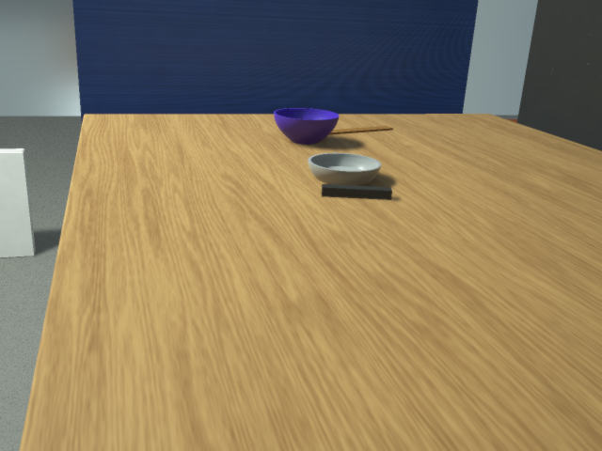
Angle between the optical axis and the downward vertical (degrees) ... 70
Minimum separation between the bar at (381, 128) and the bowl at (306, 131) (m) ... 0.023
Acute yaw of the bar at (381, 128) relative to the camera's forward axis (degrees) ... 58
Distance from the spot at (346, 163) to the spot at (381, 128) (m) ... 0.264
